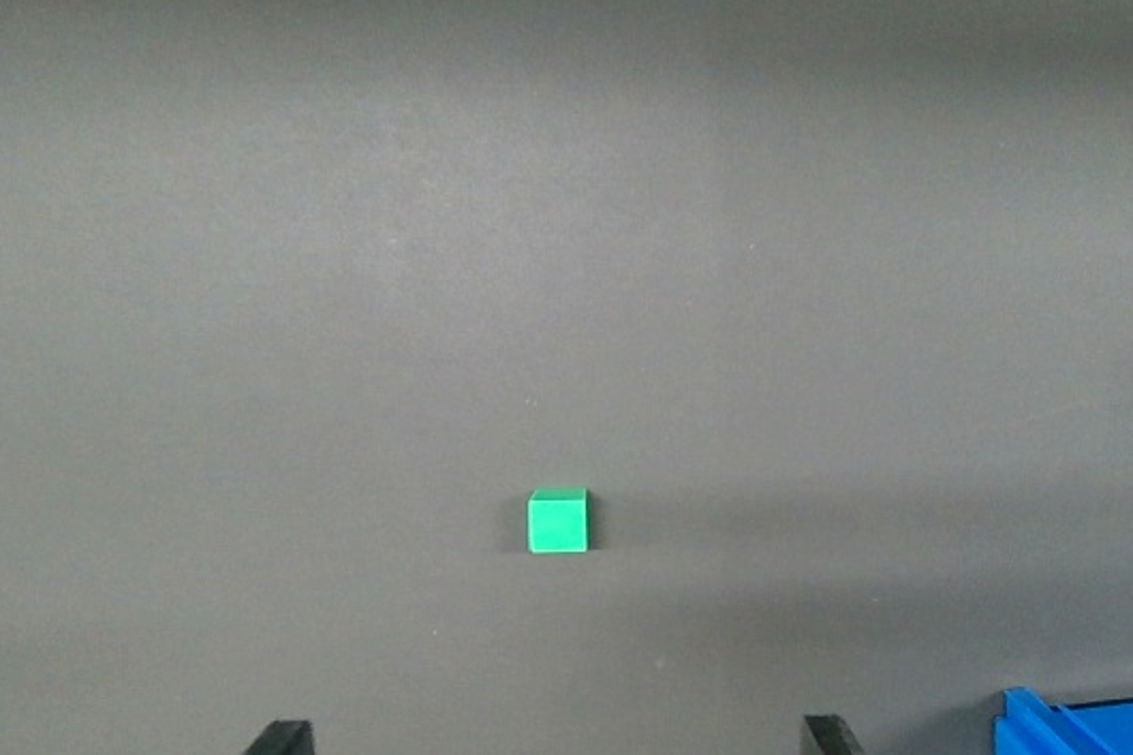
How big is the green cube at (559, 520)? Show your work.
Real size ≈ 4.2 cm
Edges: (559, 488), (559, 552)
Size in pixels = 552 − 488 = 64 px
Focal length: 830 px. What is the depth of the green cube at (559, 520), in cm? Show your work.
Distance = focal length × real size / size in pixels = 830 × 4.2 / 64 = 54.5 cm
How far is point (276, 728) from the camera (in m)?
0.146
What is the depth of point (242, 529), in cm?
57.2
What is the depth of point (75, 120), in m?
0.523
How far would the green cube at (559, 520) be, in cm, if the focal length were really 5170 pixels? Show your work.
Distance = focal length × real size / size in pixels = 5170 × 4.2 / 64 = 339.3 cm
